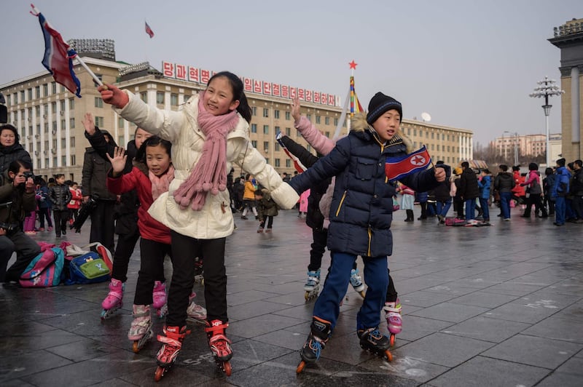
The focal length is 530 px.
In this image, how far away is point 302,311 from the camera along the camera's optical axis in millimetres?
4895

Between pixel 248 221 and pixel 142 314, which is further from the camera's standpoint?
pixel 248 221

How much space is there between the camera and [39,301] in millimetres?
5457

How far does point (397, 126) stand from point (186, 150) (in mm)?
1504

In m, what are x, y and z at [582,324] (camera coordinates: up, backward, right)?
(-1.08, -4.34, 2.39)

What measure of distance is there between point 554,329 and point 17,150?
5.79m

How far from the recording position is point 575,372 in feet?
10.6

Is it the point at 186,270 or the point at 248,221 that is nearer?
the point at 186,270

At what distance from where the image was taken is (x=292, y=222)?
19.1 meters

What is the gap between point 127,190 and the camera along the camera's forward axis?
422 centimetres

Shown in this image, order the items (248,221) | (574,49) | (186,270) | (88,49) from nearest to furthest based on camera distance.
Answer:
(186,270) → (248,221) → (574,49) → (88,49)

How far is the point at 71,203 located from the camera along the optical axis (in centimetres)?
1753

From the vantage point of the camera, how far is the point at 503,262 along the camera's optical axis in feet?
26.3

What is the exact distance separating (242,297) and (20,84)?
85.8 m

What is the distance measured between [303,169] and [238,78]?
184 centimetres

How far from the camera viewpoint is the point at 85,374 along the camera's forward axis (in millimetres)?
3277

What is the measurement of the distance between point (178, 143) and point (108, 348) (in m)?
1.58

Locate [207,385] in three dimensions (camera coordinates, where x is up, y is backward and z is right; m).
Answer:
(-1.13, -3.11, -0.50)

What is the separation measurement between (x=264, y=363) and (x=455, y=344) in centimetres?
141

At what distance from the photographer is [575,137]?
48.8 m

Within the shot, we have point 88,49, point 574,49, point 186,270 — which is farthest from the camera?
point 88,49

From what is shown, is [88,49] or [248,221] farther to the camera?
[88,49]

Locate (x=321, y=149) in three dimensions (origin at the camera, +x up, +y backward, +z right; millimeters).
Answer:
(395, -4723, 271)
